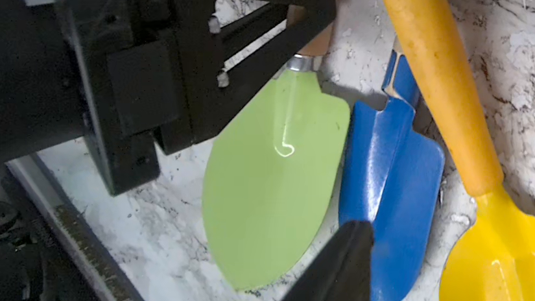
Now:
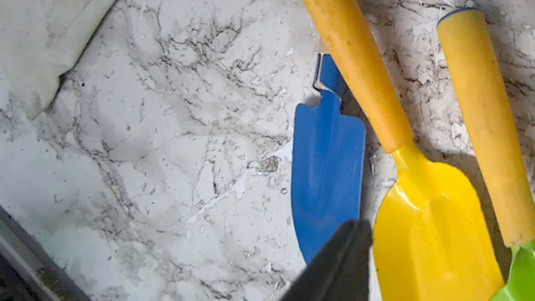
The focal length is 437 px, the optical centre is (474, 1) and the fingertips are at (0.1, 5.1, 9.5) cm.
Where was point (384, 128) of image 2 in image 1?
[471, 168]
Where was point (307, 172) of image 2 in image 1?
[362, 182]
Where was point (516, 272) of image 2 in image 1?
out of view
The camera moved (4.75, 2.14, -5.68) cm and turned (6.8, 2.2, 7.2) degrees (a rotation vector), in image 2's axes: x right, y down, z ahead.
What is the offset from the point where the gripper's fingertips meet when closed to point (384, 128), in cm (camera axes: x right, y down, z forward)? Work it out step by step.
In image 1: (471, 168)
Lens distortion: small
Without the rotation = (471, 168) rotated by (-6.8, -2.2, -7.2) degrees = (479, 231)
Parallax in y = 231 - 128 = 103 px
Pixels from centre = 231 - 1 = 230 px
Depth = (focal length * move down - pixels from centre * move ahead) / parallax = (437 * 2.14 - 230 * (-5.68)) / 103 = (935.18 - (-1306.4)) / 103 = 2241.58 / 103 = 21.8 cm
Right of the camera ~ -4.5 cm
Down from the camera ~ 5.8 cm
From the fingertips = (right, down, depth) - fingertips = (-4.5, 5.8, 21.8) - (0.1, 5.1, 9.5) = (-4.6, 0.7, 12.3) cm
Is that point where the fingertips would close? no
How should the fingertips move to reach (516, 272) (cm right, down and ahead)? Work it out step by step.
In image 1: out of view, so can't triangulate
Estimated depth ~ 18.5 cm
Right of the camera ~ 1.8 cm
Down from the camera ~ 10.7 cm
From the fingertips = (right, down, depth) - fingertips = (1.8, 10.7, 18.5) - (0.1, 5.1, 9.5) = (1.7, 5.6, 9.0) cm
Is that point where the fingertips would close? no
